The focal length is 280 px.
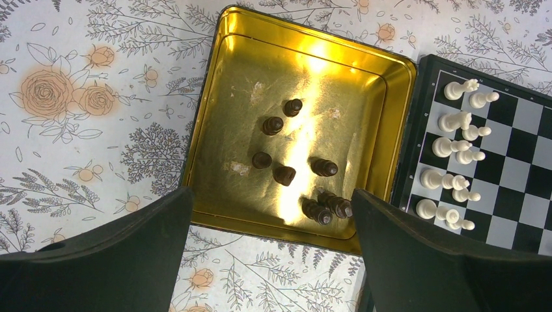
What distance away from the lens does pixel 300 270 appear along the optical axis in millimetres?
272

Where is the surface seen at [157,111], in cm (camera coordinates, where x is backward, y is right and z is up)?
(-25.2, -10.8, 4.3)

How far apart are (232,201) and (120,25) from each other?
18.8cm

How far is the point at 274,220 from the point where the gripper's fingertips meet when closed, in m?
0.121

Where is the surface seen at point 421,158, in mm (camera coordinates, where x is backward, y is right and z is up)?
(-272, 141, 1)

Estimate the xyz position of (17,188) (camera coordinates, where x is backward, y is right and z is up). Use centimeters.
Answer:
(-23.6, -22.1, -2.5)

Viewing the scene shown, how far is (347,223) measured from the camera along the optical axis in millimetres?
273

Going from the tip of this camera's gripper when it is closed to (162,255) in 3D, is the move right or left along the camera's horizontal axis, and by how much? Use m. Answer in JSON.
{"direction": "left", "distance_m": 0.042}

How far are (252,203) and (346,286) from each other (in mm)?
128

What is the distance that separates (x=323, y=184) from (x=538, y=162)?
0.235m

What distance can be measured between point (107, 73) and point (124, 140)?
61 mm

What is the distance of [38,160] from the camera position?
238 mm

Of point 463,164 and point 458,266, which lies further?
point 463,164

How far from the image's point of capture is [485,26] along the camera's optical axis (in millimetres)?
303

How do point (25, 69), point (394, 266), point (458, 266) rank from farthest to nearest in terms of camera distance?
1. point (25, 69)
2. point (394, 266)
3. point (458, 266)

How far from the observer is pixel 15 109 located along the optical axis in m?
0.236

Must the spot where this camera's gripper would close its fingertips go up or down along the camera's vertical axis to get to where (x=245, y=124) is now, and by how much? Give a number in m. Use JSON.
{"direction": "up", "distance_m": 0.051}

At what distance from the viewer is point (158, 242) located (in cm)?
10.4

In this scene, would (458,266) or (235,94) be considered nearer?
(458,266)

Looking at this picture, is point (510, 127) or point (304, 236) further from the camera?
point (510, 127)

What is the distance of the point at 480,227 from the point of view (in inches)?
11.12

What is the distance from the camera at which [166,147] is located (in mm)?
254

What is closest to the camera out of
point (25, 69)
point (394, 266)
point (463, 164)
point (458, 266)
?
point (458, 266)

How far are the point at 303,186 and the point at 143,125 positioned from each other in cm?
15.7

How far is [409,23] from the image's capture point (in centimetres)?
28.9

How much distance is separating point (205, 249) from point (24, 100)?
0.663 feet

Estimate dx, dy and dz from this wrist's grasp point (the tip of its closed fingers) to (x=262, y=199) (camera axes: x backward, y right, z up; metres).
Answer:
(-0.113, -0.012, -0.019)
